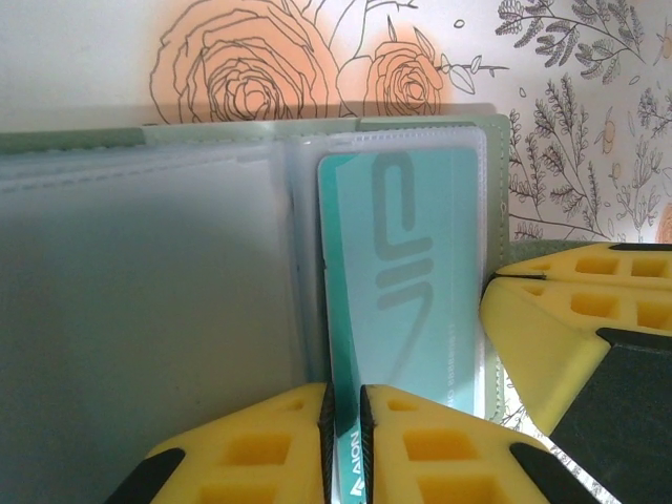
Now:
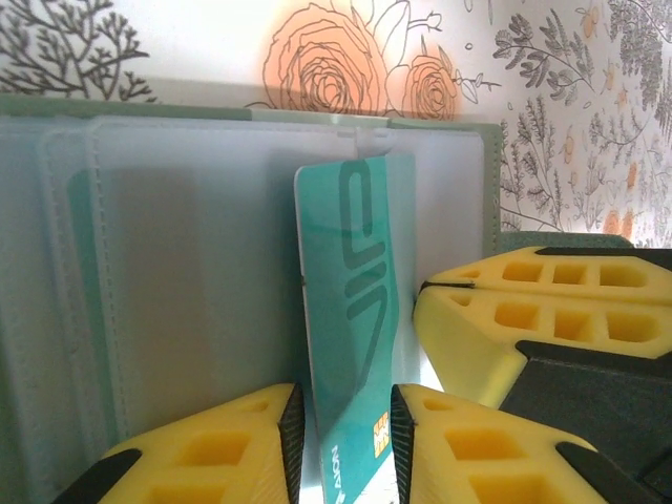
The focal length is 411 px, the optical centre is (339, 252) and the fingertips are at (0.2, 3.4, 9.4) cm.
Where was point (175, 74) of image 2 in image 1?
[10, 100]
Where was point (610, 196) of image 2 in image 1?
[668, 186]
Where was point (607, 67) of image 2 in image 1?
[663, 30]
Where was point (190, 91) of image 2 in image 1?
[37, 121]
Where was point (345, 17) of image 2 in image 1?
[271, 3]
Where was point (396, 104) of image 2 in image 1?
[354, 106]
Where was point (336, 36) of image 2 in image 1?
[258, 29]
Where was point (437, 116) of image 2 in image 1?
[416, 114]
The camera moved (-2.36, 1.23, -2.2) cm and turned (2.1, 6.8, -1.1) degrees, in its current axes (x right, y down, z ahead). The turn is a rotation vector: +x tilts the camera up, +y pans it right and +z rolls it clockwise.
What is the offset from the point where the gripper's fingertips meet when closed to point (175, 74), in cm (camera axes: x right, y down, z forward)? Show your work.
In image 1: (10, 100)
Lens distortion: small
Corrected for the turn = (10, 100) rotated by (-2.1, -6.8, 1.1) degrees = (-70, 94)
Parallax in x = -70 − 175 = -245 px
Pixels from centre = -70 − 339 = -409 px
Depth = (focal length × move right − pixels from centre × move ahead) ÷ parallax = (411 × (-2.36) − (-409) × (-2.2)) ÷ (-245) = (-969.96 − 899.8) ÷ (-245) = -1869.76 ÷ (-245) = 7.6 cm
Right of the camera = (x − centre x) × depth ÷ focal length = (175 − 339) × 7.6 ÷ 411 = -3.0 cm
Down from the camera = (y − centre y) × depth ÷ focal length = (74 − 252) × 7.6 ÷ 411 = -3.3 cm
Offset = (right, down, depth) − fingertips = (-3.0, -3.3, 7.6) − (0.2, 3.4, 9.4) = (-3.2, -6.7, -1.8) cm
Between the fingers? no
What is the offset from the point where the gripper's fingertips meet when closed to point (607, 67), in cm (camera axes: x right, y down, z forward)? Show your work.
In image 1: (663, 30)
Lens distortion: small
Corrected for the turn = (663, 30) rotated by (-2.1, -6.8, 1.1) degrees = (589, 71)
Parallax in x = 589 − 607 = -18 px
Pixels from centre = 589 − 339 = 250 px
Depth = (focal length × move right − pixels from centre × move ahead) ÷ parallax = (411 × (-2.36) − 250 × (-2.2)) ÷ (-18) = (-969.96 − (-550)) ÷ (-18) = -419.96 ÷ (-18) = 23.3 cm
Right of the camera ≈ 15.4 cm
Down from the camera ≈ -10.7 cm
Offset = (right, down, depth) − fingertips = (15.4, -10.7, 23.3) − (0.2, 3.4, 9.4) = (15.2, -14.1, 13.9) cm
Between the fingers? no
